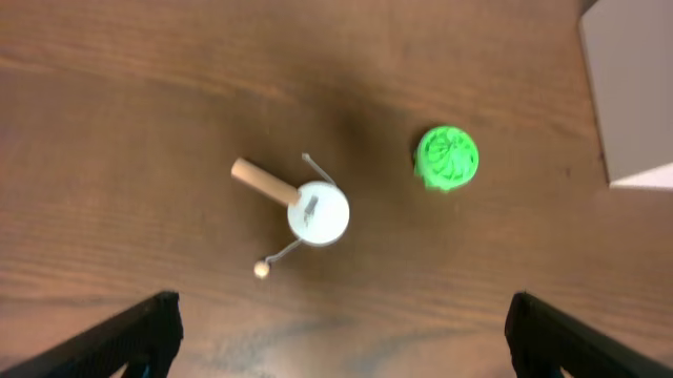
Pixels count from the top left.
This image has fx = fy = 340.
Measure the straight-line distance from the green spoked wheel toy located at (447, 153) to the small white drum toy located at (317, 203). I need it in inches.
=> 4 in
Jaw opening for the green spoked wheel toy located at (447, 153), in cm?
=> 5 cm
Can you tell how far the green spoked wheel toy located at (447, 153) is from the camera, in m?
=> 0.28 m
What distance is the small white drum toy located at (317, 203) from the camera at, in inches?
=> 11 in
